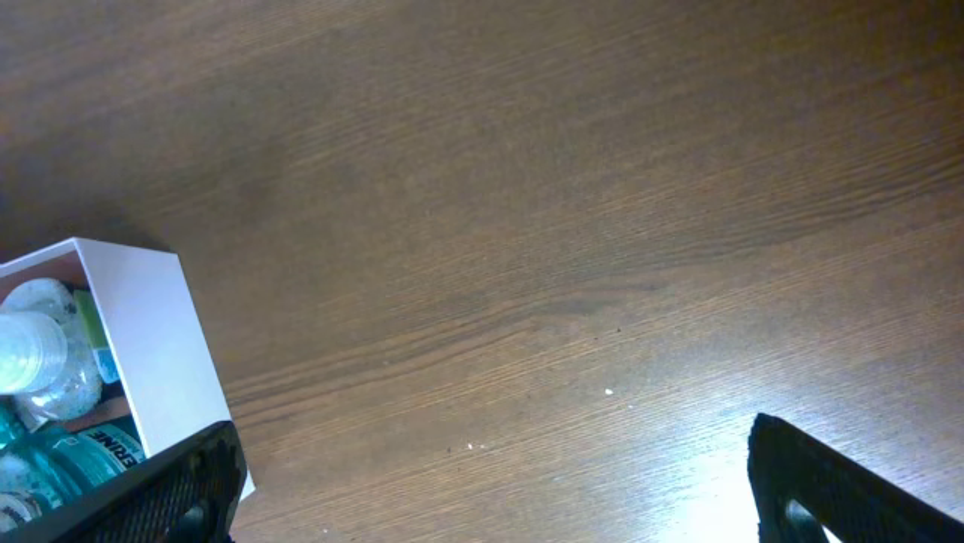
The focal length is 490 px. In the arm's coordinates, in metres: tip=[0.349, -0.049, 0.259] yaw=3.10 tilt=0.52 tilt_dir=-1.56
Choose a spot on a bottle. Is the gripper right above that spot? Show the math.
Bottle: at (51, 379)
Spot straight below the gripper: (490, 351)
Error right in the picture ≈ -0.233 m
Error up in the picture ≈ -0.010 m
Picture right, in the arm's axes = (cos(yaw), sin(yaw)) = (cos(3.10), sin(3.10)) = (-0.999, 0.042)
Picture up, in the arm's axes = (-sin(yaw), cos(yaw)) = (-0.042, -0.999)
Move = error right × picture right + error up × picture up = -0.233 × (-0.999, 0.042) + (-0.010) × (-0.042, -0.999) = (0.233, 0.000) m
New position = tip + move = (0.349, -0.049) + (0.233, 0.000) = (0.582, -0.049) m
Length of the move = √(0.233² + 0.000²) = 0.233 m
Lined up (within 0.02 m)? 0.233 ≥ 0.02, so no
